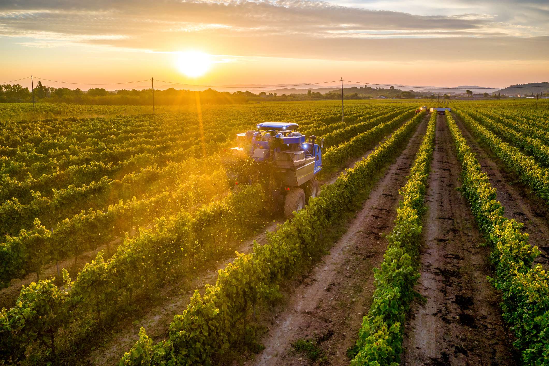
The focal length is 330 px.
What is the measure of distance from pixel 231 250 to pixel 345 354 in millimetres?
5821

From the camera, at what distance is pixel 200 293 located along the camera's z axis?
9.42 metres

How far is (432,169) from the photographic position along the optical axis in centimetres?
2564

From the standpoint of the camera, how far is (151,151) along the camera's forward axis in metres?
28.1

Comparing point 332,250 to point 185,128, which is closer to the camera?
point 332,250

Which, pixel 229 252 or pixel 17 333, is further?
pixel 229 252

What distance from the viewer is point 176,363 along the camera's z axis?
20.1 feet

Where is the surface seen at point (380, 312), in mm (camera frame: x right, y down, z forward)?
(2317, 2839, 7289)

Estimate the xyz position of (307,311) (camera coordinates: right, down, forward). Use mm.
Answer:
(870, 3384, 8742)

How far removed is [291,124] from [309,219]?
634 cm

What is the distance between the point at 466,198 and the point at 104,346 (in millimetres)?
17712

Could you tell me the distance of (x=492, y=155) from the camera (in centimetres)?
3092

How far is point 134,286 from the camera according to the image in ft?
29.5

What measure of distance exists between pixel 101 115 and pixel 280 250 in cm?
6045

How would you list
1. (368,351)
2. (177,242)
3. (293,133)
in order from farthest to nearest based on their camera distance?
(293,133), (177,242), (368,351)

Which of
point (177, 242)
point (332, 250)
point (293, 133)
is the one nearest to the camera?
point (177, 242)

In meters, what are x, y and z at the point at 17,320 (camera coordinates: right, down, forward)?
(-4.94, 2.64, 6.40)

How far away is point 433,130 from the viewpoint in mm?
45656

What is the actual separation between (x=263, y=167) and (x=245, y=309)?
23.1 feet

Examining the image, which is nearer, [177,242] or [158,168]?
[177,242]

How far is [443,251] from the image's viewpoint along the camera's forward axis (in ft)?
39.8

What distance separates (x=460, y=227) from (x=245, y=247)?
9.25 metres

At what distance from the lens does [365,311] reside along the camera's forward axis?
8.73 meters
